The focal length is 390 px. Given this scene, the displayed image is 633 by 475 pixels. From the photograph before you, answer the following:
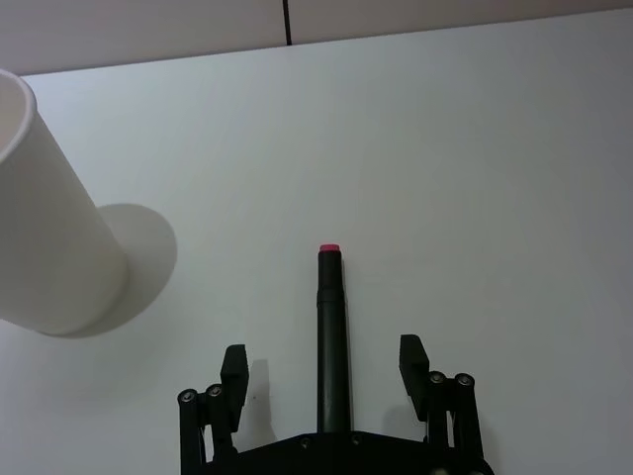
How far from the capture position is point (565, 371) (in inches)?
8.50

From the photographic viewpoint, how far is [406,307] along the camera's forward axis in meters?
0.238

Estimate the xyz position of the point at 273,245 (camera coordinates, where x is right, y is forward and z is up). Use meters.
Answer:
(-0.028, 0.262, -0.005)

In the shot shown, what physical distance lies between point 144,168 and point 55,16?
0.159 m

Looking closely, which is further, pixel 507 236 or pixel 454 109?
pixel 454 109

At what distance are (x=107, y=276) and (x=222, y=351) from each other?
0.079m

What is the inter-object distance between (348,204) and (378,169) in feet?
0.130

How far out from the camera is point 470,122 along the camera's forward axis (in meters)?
0.317

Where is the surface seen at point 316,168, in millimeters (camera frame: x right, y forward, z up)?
(0, 296, 52)

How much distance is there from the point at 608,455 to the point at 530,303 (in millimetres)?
83

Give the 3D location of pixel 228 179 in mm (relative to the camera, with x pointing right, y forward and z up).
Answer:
(-65, 292, 44)

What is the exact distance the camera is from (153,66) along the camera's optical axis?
1.201 feet

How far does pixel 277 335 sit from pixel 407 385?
0.311 ft

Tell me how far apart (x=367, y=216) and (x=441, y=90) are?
151 mm

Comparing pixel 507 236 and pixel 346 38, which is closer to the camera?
pixel 507 236

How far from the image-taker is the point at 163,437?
206 millimetres

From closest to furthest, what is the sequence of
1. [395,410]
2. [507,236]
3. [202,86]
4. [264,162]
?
[395,410]
[507,236]
[264,162]
[202,86]

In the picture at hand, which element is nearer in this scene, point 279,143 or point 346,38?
point 279,143

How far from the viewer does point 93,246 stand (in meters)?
0.202

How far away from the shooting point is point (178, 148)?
31.2 centimetres

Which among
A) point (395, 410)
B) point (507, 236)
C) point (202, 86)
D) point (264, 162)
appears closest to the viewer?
point (395, 410)

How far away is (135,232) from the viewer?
0.271 metres

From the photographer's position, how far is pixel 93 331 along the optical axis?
23.6 centimetres
